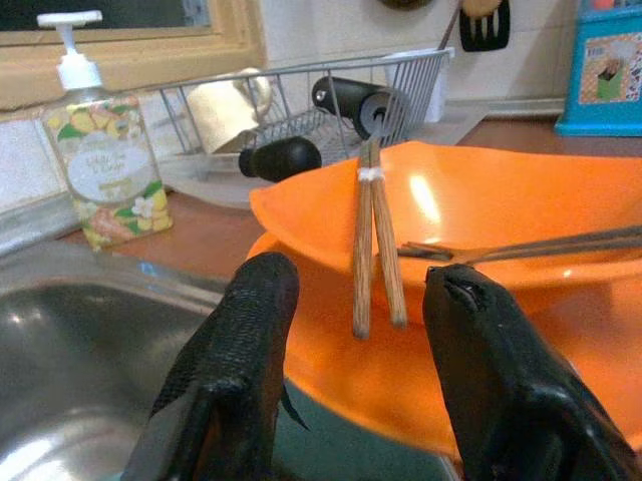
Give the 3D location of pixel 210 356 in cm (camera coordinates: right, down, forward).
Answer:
(-1.7, 1.7, 6.1)

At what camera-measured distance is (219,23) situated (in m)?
0.658

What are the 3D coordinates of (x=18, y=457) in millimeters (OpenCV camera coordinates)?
(-232, 165, 307)

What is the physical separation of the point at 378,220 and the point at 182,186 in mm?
325

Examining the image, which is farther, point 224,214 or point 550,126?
point 550,126

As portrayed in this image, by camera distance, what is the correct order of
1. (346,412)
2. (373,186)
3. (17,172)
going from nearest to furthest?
(346,412)
(373,186)
(17,172)

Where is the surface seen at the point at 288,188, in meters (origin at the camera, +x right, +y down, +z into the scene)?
(-0.020, -0.029, 0.230)

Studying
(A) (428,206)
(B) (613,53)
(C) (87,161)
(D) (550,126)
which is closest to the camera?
(A) (428,206)

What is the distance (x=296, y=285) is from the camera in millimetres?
97

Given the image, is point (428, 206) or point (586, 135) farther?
point (586, 135)

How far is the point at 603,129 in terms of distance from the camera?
52.3 centimetres

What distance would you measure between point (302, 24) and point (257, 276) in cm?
79.0

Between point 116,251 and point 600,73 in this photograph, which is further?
point 600,73

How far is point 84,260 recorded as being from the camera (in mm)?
326

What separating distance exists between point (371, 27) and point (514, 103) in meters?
0.290

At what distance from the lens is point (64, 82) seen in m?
0.322

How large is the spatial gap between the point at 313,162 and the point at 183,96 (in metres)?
0.208

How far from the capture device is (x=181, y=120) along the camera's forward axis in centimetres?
50.6

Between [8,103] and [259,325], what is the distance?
0.458 m

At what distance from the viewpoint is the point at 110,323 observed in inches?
11.67

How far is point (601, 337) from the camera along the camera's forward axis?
6.89 inches

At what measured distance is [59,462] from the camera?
1.021 ft

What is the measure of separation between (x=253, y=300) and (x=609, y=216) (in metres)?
0.199
